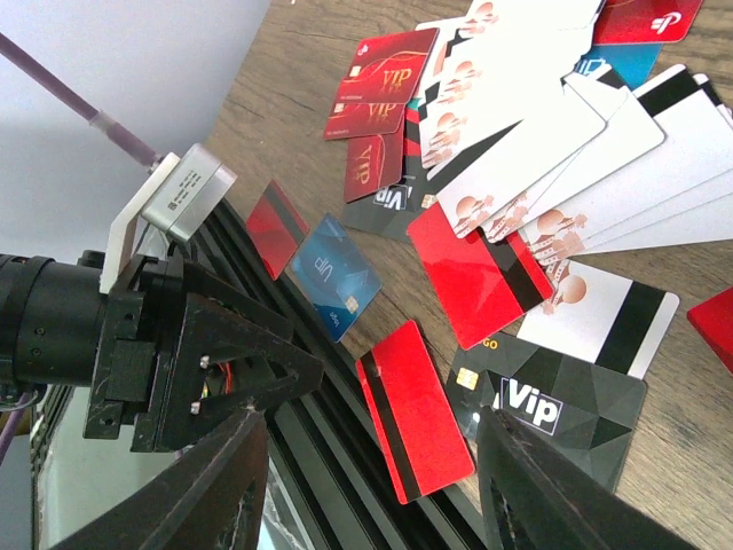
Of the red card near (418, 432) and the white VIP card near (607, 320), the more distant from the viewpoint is the red card.
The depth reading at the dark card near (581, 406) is eighteen centimetres.
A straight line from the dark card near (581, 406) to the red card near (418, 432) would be nine centimetres long.
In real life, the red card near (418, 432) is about nine centimetres long.
